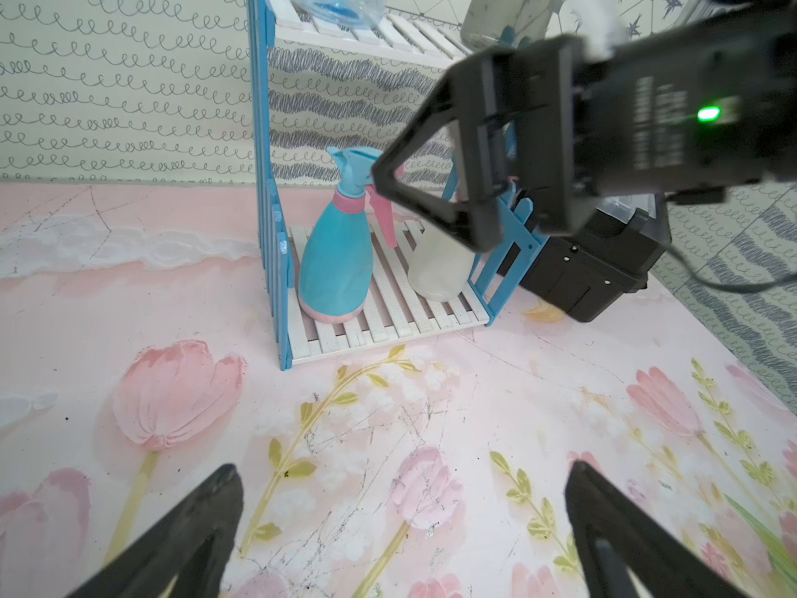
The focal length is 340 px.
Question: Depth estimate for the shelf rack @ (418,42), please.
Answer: About 31 cm

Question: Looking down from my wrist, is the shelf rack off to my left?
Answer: No

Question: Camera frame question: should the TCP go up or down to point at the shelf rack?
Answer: Up

